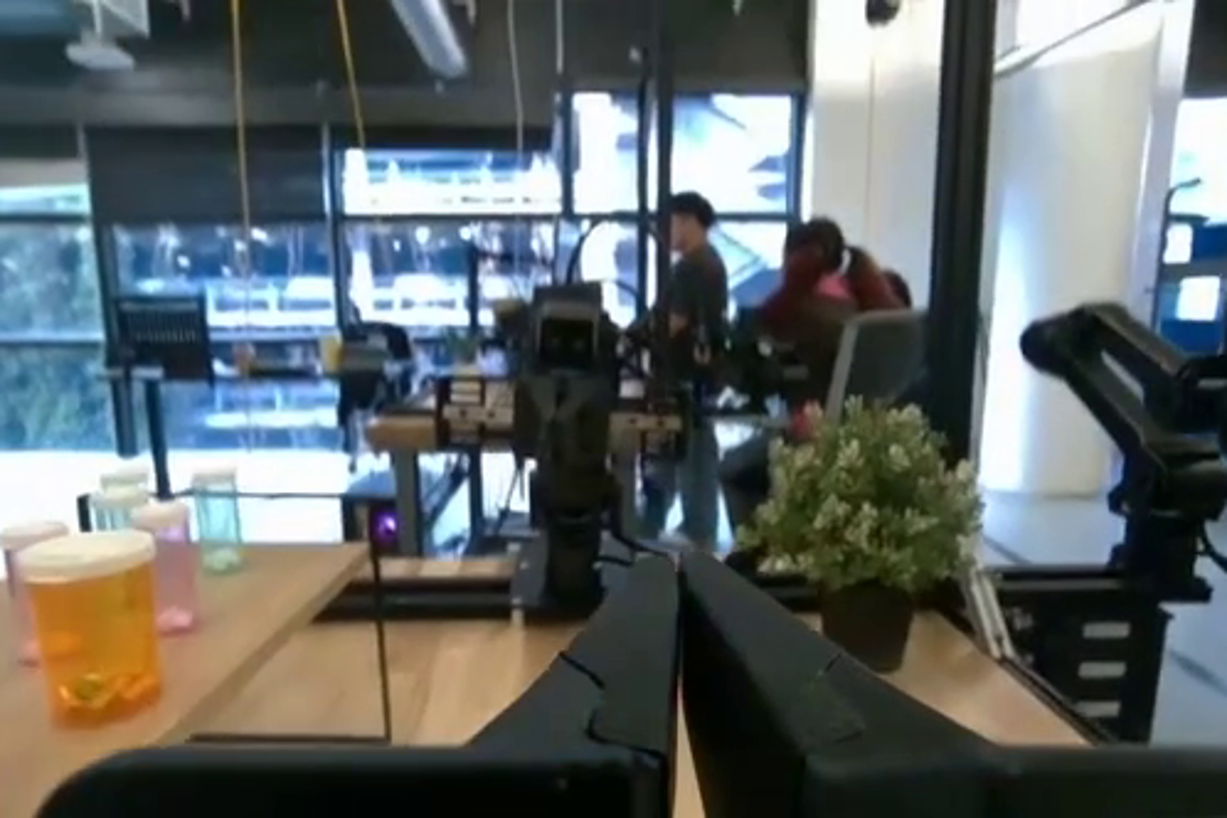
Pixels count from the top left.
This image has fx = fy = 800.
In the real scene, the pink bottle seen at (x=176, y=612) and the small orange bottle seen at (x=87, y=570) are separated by 10.2 cm, point to point.
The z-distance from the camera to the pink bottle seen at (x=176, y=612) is 38.9 cm.
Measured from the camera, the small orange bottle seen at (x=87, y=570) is 29.5 cm away.
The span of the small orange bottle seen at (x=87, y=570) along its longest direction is 7.2 cm.
